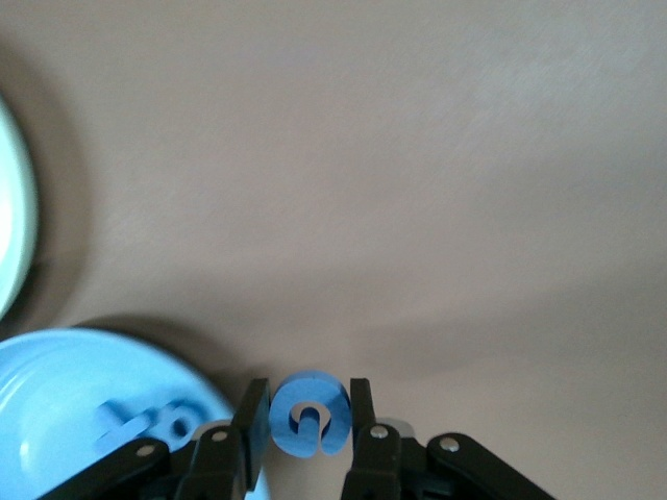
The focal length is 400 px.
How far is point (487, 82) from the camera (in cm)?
19.7
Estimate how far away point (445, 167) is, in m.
0.203
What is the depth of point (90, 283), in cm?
22.6
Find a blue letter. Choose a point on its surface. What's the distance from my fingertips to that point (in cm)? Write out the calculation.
Where the fingertips would meet: at (309, 398), depth ≈ 16.4 cm
Blue letter: at (287, 413), depth ≈ 15.1 cm
Forward = object depth - fingertip depth = 15.1 - 16.4 = -1.3 cm
Right of the fingertips ≈ -0.7 cm
Down from the fingertips ≈ 0.1 cm
Total distance = sqrt(forward^2 + right^2 + down^2) = sqrt((-1.3)^2 + (-0.7)^2 + 0.1^2) = 1.5 cm
